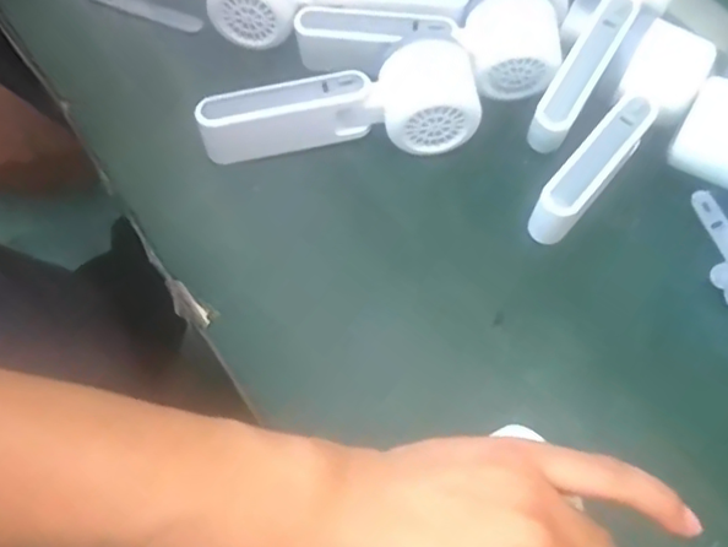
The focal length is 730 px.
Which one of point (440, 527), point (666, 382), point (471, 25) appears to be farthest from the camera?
point (471, 25)

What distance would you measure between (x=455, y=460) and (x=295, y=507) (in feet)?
0.217

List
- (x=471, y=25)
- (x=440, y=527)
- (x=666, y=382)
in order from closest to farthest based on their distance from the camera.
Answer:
(x=440, y=527) < (x=666, y=382) < (x=471, y=25)

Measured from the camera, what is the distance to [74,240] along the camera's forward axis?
3.636ft

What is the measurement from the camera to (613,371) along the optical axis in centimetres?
41.2

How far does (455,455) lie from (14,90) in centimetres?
104.1

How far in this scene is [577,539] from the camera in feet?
0.899

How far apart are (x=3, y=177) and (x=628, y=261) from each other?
1.007m

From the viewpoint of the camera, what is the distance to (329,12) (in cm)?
47.4

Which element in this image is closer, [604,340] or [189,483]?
[189,483]

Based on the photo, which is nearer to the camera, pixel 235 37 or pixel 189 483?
pixel 189 483

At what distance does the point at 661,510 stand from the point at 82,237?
39.44 inches

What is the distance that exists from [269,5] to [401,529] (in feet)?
1.127

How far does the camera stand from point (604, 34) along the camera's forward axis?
44.4 cm

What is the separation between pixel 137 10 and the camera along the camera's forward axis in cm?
51.6

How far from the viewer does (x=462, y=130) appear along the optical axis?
44.6 cm

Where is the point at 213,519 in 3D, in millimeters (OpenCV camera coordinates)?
(-56, 92, 272)

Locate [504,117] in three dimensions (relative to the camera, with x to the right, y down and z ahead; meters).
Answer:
(0.092, -0.103, 0.479)

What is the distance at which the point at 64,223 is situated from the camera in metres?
1.106

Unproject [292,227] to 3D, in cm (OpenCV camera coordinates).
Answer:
(-4.4, -2.8, 44.4)

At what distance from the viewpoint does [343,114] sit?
0.442 metres

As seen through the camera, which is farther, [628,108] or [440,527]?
[628,108]

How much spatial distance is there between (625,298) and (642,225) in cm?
5.0
